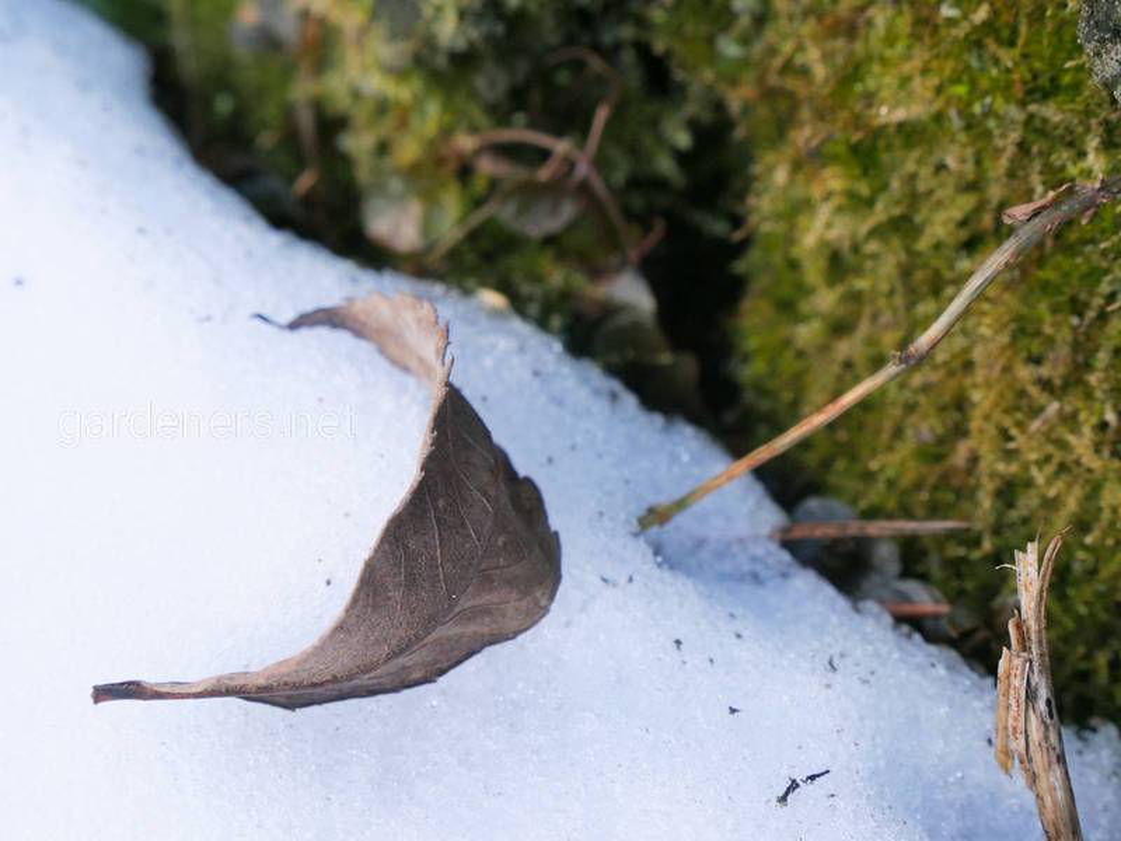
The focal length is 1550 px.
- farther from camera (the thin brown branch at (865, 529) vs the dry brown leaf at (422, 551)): thin brown branch
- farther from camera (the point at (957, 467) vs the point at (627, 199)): point at (627, 199)
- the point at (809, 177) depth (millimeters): 196
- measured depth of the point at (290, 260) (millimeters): 193
